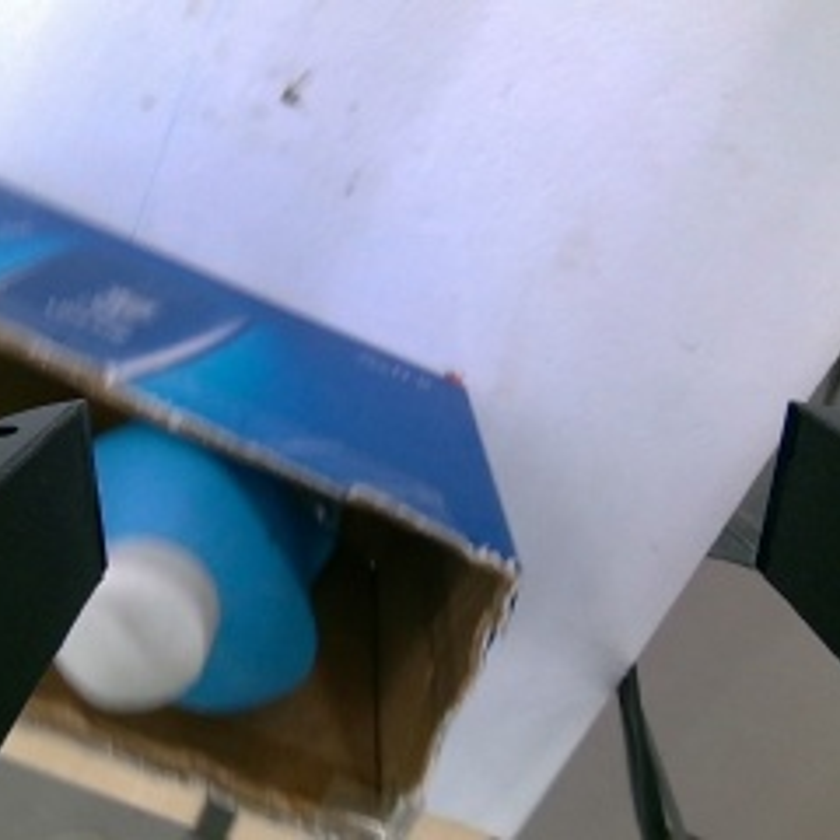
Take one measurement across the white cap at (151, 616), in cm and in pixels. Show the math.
Physical span ≈ 4.1 cm
Edge pixels: (108, 709), (183, 550)
Apparent span = sqrt((183 - 108)^2 + (709 - 550)^2) = 176 px
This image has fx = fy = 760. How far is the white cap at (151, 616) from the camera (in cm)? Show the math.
Depth = focal length * physical span / apparent span = 760 * 4.1 / 176 = 17.7 cm
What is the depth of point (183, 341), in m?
0.223
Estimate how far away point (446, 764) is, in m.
0.409
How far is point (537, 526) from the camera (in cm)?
36.2
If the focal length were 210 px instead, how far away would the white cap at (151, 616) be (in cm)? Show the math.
Depth = focal length * physical span / apparent span = 210 * 4.1 / 176 = 4.9 cm
